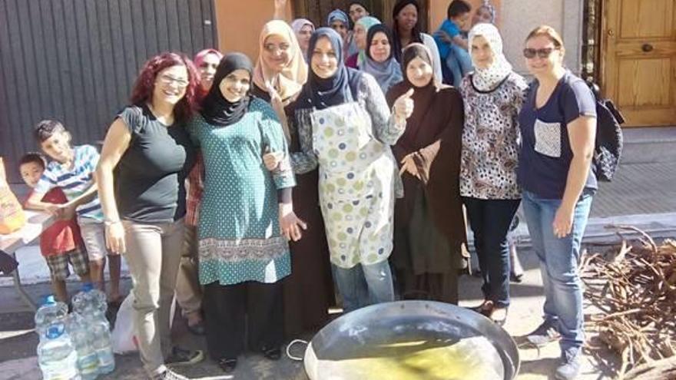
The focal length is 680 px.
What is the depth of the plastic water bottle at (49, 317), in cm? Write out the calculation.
Edge pixels: (35, 327), (67, 307)
True size ≈ 20.8 cm
Apparent size = √((67 − 35)² + (327 − 307)²) = 38 px
Depth = focal length × true size ÷ apparent size = 680 × 20.8 ÷ 38 = 372.2 cm
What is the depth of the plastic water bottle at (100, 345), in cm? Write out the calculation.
Edge pixels: (94, 310), (104, 374)
True size ≈ 35.3 cm
Apparent size = √((104 − 94)² + (374 − 310)²) = 65 px
Depth = focal length × true size ÷ apparent size = 680 × 35.3 ÷ 65 = 369.3 cm
